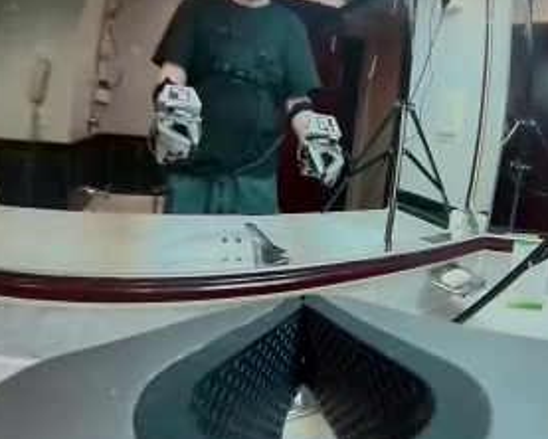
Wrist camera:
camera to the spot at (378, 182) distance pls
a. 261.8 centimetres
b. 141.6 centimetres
b
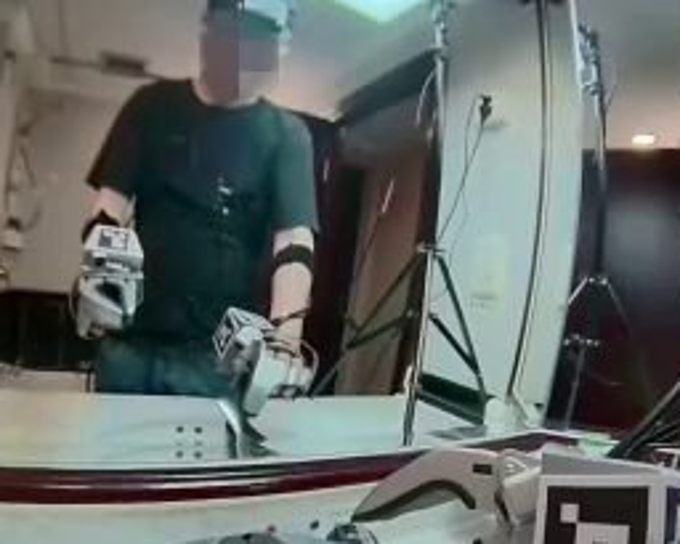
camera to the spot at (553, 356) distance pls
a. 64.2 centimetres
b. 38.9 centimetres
a
